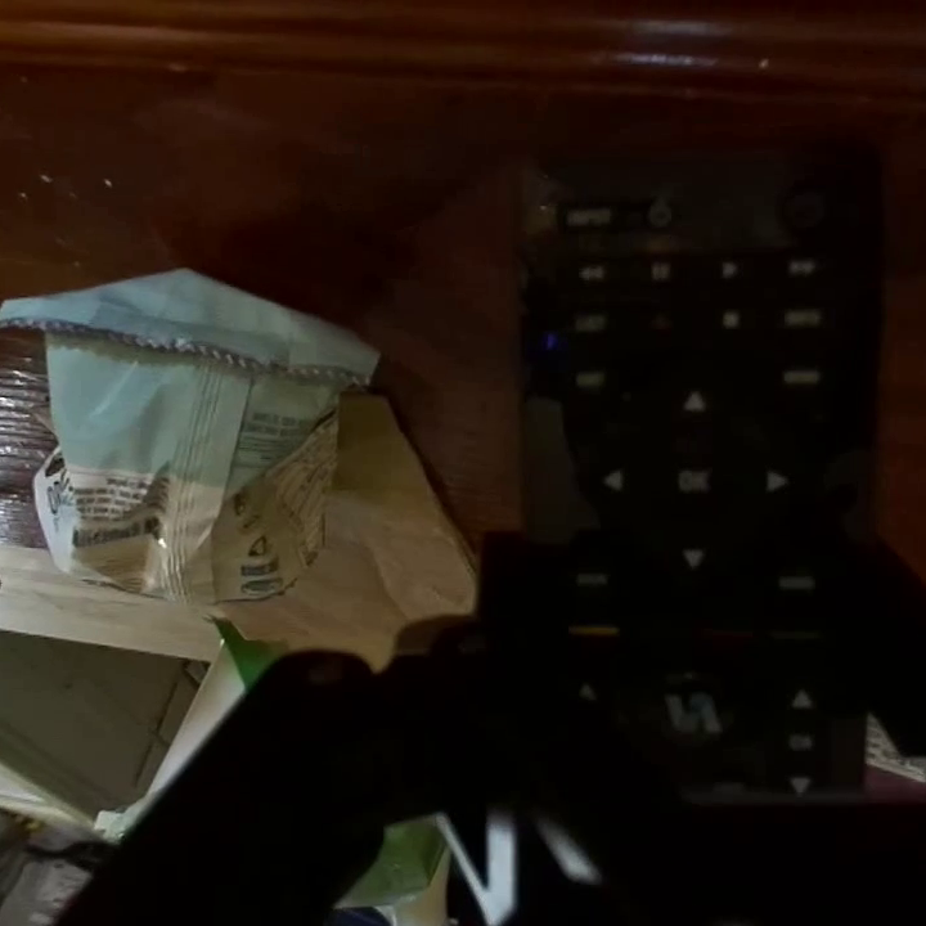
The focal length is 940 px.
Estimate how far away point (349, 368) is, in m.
0.226
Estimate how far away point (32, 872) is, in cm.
224.4
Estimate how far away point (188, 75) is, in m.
0.208
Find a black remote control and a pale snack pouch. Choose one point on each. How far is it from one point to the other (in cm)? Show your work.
Black remote control: pixel (755, 413), depth ≈ 15.7 cm
Pale snack pouch: pixel (201, 374), depth ≈ 22.3 cm
Difference in the image plane ≈ 11.5 cm
Depth difference = 22.3 - 15.7 = 6.6 cm
Total distance = √(difference in the image plane² + depth difference²) = √(11.5² + 6.6²) = 13.3 cm
